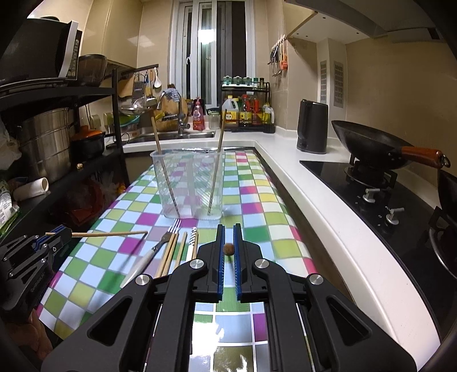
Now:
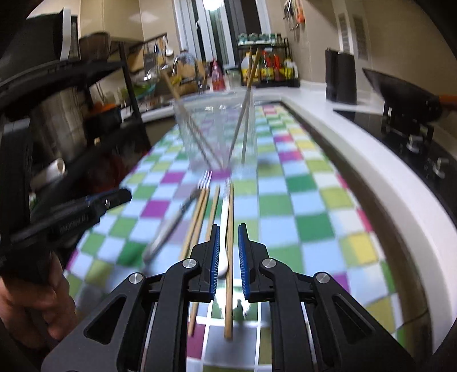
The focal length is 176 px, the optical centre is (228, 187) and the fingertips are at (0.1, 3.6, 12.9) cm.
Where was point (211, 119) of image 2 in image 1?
[185, 162]
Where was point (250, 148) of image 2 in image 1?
[216, 198]
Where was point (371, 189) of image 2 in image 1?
[320, 241]
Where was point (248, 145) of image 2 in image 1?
[215, 195]
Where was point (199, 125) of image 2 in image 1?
[174, 168]
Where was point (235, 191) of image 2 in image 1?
[200, 237]
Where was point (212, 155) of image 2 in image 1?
[182, 203]
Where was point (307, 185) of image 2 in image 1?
[262, 236]
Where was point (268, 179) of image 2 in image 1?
[229, 229]
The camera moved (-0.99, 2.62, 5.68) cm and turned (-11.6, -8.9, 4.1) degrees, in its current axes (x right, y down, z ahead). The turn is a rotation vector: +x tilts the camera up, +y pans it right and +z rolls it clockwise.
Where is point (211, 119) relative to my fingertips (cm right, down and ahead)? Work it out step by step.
Same point in image 1: (185, 162)
Lens distortion: too large to triangulate
Depth ≈ 29.8 cm
Right of the camera ≈ -3.0 cm
Down from the camera ≈ -12.2 cm
Offset = (right, down, depth) − fingertips = (-3.0, -12.2, 29.8) − (0.1, 3.6, 12.9) = (-3.1, -15.8, 16.9) cm
Would closing now pinch that exact spot? no
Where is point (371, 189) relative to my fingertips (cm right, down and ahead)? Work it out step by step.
Same point in image 1: (320, 241)
Lens distortion: too large to triangulate
Depth ≈ 22.0 cm
Right of the camera ≈ 23.8 cm
Down from the camera ≈ 0.3 cm
Offset = (right, down, depth) − fingertips = (23.8, 0.3, 22.0) − (0.1, 3.6, 12.9) = (23.7, -3.3, 9.1) cm
Would closing now pinch that exact spot? no
